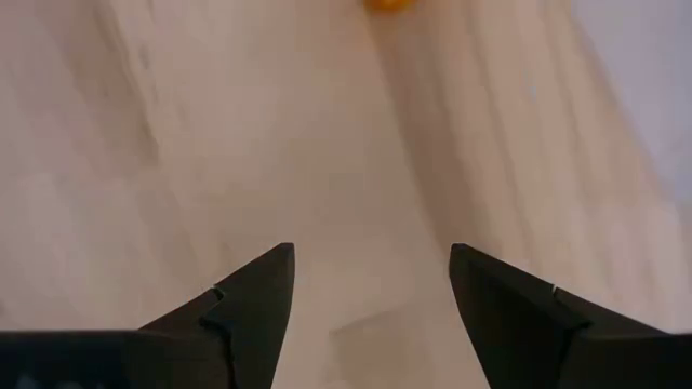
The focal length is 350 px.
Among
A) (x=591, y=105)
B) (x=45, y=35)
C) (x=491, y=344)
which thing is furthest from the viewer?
(x=591, y=105)

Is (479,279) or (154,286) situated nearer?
(479,279)

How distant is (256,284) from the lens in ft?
0.25

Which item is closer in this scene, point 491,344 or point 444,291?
point 491,344

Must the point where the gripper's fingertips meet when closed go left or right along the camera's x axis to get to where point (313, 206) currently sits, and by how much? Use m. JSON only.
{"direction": "left", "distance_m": 0.026}

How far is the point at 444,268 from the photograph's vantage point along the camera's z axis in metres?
0.18

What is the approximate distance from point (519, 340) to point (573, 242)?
151mm

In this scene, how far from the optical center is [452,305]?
0.19 meters

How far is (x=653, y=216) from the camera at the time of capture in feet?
0.65

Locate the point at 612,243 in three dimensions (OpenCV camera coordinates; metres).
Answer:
(0.152, 0.026, 0.196)

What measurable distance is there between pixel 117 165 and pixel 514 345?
16.9 centimetres

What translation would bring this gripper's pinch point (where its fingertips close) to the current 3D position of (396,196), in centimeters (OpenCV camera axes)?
(1.6, -1.9, 6.7)

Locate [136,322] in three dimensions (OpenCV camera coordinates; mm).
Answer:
(-99, 59, 165)

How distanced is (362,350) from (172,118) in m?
0.15

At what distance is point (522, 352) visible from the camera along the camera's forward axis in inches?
2.80

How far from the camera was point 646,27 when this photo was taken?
185 millimetres

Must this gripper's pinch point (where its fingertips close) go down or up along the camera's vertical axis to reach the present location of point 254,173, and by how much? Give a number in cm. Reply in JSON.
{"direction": "up", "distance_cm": 3.0}

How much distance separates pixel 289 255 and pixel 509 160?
138mm

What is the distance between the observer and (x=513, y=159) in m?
0.18

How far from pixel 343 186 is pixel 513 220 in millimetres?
94

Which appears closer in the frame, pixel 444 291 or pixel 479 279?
pixel 479 279

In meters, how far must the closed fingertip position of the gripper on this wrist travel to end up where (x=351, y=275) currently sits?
0.07

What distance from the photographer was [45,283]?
158 millimetres

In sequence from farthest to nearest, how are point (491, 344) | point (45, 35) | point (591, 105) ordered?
1. point (591, 105)
2. point (45, 35)
3. point (491, 344)

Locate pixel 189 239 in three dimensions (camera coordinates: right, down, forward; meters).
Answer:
(-0.073, 0.020, 0.165)

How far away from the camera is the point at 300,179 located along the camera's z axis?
169 millimetres

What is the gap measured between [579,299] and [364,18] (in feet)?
0.49
